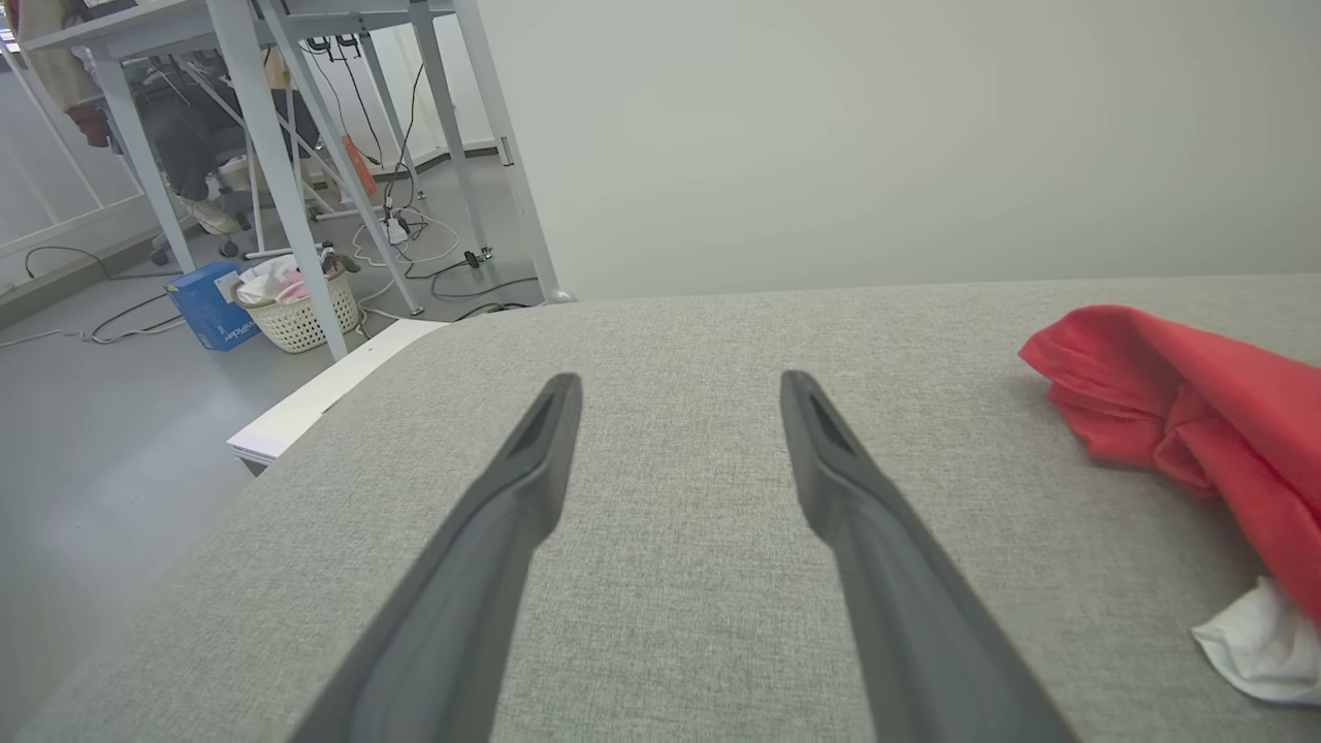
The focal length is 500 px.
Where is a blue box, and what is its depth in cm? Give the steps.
Pixel: (222, 323)
Endpoints: (196, 269), (232, 347)
Size in the image = √((232 - 196)² + (347 - 269)²) = 86 px
True size ≈ 21.4 cm
Distance from the camera = focal length · true size / size in the image = 500 · 21.4 / 86 = 124.4 cm
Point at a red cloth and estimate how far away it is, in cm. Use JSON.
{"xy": [1185, 404], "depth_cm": 18.6}
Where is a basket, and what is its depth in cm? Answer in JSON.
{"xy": [286, 321], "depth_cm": 117.8}
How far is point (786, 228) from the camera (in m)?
0.591
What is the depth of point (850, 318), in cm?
33.7
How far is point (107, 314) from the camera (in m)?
1.748
